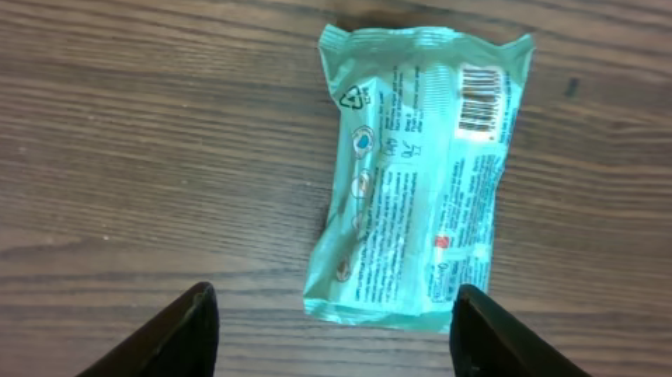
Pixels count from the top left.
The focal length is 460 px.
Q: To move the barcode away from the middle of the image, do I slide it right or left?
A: right
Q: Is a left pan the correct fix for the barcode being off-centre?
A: no
